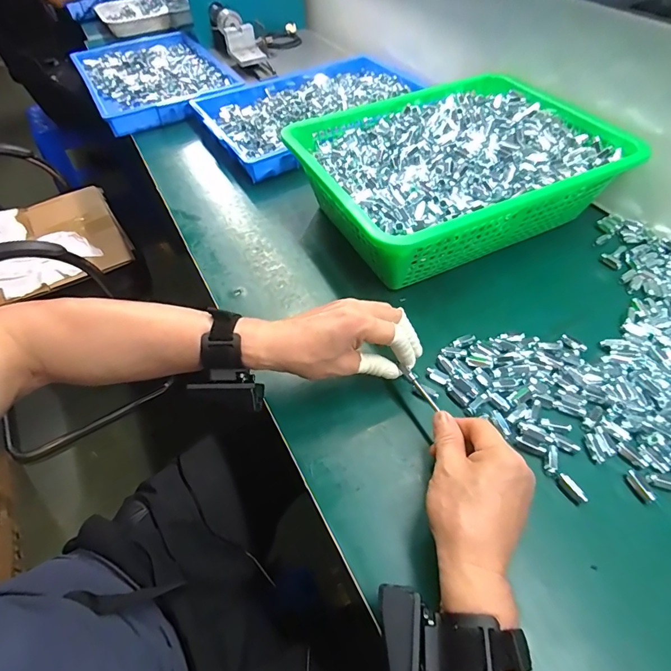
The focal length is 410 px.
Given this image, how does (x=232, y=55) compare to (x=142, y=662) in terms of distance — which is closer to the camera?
(x=142, y=662)

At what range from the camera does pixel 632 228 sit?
568 millimetres

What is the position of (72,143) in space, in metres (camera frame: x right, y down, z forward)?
(-1.006, -0.736, 1.583)

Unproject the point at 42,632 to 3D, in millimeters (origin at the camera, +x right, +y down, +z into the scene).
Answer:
(-209, 212, 295)

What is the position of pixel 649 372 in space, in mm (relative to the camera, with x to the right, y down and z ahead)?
(323, 38, 425)

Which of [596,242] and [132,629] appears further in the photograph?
[596,242]

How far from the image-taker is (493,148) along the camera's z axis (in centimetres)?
54.4

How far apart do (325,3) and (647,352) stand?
1.05m

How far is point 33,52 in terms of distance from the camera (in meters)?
1.47

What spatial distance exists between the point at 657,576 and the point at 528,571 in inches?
3.79

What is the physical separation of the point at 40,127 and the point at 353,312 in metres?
1.67

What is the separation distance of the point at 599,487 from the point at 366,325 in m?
0.26

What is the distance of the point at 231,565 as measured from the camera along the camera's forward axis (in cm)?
50.5

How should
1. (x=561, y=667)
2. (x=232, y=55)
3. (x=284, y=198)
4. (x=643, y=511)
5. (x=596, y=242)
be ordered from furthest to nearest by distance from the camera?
(x=232, y=55) → (x=284, y=198) → (x=596, y=242) → (x=643, y=511) → (x=561, y=667)

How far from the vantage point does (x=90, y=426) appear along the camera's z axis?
1239 millimetres

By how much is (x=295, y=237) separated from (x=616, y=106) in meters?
0.48

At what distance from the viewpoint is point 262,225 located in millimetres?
630

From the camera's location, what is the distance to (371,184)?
52.4 cm

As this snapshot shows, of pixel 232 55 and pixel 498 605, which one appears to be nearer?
pixel 498 605

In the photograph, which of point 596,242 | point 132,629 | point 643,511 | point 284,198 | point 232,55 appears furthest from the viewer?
point 232,55

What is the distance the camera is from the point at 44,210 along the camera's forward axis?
115.3 cm

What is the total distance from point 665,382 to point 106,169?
2095 millimetres

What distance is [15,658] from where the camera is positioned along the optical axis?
10.01 inches
